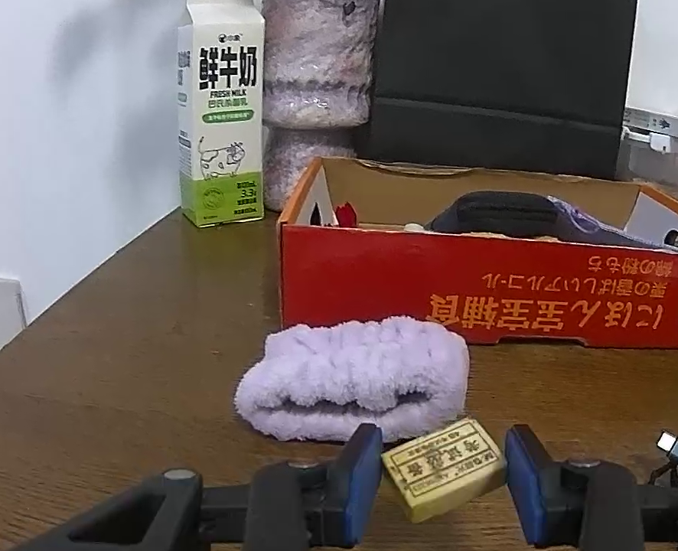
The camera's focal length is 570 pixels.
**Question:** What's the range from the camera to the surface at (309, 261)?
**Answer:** Around 0.322 m.

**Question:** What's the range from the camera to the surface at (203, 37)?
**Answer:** Around 0.487 m.

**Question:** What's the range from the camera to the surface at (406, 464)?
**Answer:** Around 0.138 m.

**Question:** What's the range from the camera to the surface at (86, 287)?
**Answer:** Around 0.415 m.

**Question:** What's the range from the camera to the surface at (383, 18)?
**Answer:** Around 0.521 m.

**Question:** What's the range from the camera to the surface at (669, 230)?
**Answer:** Around 0.447 m.

